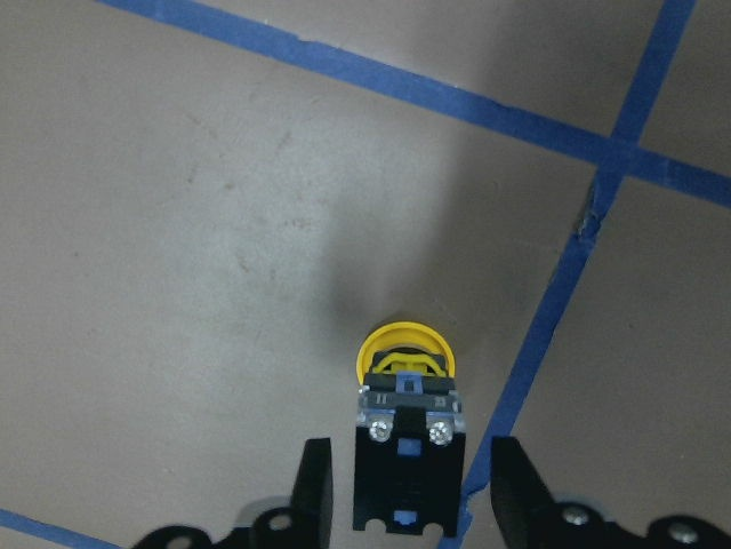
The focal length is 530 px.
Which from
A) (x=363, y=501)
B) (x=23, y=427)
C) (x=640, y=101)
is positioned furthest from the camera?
(x=23, y=427)

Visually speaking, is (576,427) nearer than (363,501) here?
No

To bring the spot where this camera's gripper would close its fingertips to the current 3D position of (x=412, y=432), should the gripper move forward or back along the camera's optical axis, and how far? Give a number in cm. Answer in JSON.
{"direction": "back", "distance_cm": 2.2}

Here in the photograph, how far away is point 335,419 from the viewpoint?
225 millimetres

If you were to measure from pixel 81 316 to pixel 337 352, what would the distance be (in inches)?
4.21

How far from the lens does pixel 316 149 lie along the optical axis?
0.194 m

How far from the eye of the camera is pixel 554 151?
0.190 m

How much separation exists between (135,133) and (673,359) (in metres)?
0.225

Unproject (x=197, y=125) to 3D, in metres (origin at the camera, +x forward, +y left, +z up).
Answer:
(0.194, 0.064, 0.055)

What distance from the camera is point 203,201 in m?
0.202

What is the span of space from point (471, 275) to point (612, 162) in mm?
64

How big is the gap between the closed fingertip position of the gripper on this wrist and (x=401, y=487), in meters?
0.016

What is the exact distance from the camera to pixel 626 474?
0.737 ft

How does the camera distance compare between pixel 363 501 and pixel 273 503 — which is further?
pixel 273 503

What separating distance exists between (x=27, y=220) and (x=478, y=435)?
0.202 meters

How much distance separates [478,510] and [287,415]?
9.4cm

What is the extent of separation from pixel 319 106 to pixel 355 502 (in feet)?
0.432

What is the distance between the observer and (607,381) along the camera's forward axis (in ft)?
0.700

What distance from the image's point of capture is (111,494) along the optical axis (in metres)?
0.242

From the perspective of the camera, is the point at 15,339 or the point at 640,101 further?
the point at 15,339

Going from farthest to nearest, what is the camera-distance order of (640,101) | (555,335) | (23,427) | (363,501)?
1. (23,427)
2. (555,335)
3. (640,101)
4. (363,501)

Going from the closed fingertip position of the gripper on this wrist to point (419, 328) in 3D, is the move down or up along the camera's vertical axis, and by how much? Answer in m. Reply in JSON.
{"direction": "up", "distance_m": 0.037}

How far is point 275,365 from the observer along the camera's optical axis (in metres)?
0.220

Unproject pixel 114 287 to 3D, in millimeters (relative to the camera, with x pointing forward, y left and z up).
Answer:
(214, 104, -6)

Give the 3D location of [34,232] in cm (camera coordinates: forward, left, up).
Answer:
(20.9, 13.3, 1.6)

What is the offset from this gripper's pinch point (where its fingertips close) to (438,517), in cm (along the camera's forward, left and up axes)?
(-1.4, -0.7, -0.9)

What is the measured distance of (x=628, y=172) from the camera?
0.190 metres
